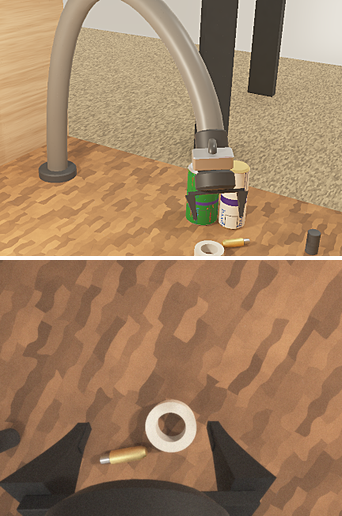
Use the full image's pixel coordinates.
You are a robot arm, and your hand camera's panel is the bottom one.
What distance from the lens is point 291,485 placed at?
21.5cm

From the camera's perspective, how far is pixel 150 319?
210 mm

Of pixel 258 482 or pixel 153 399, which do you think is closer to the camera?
pixel 258 482

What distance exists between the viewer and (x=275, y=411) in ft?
0.69

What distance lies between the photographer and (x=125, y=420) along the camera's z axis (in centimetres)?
22.1

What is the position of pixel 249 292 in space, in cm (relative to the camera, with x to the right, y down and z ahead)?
(8.4, -10.2, 20.1)

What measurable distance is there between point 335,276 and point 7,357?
37.4 cm

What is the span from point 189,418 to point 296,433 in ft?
0.40

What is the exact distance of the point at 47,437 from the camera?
229mm

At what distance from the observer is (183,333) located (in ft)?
0.69

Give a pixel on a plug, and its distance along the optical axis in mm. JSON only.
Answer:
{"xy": [124, 455], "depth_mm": 209}

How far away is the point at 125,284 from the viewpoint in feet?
0.69

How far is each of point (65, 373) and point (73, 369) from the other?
0.036 ft

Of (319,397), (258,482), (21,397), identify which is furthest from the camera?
(21,397)

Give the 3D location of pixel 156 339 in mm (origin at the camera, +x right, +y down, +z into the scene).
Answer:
(-16, -54, 212)

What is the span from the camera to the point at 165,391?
0.707 ft

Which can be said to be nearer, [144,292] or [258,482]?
[258,482]

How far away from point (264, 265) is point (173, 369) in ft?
0.47
